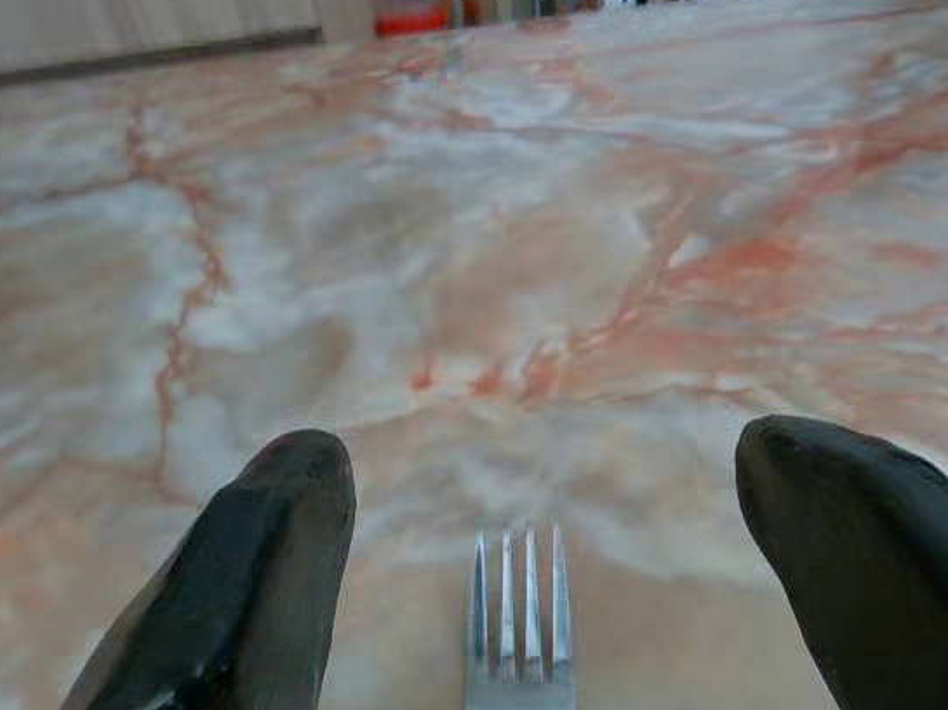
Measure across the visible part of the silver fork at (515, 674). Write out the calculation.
True span ≈ 2.3 cm
Edges: (467, 674), (573, 674)
Span in pixels = 573 − 467 = 106 px
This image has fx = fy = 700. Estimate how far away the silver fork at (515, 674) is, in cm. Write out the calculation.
Depth = focal length × true span ÷ span in pixels = 700 × 2.3 ÷ 106 = 15.2 cm
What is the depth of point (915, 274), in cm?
25.7
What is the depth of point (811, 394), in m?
0.213
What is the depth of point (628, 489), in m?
0.191
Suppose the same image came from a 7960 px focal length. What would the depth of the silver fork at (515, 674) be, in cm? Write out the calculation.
Depth = focal length × true span ÷ span in pixels = 7960 × 2.3 ÷ 106 = 172.7 cm
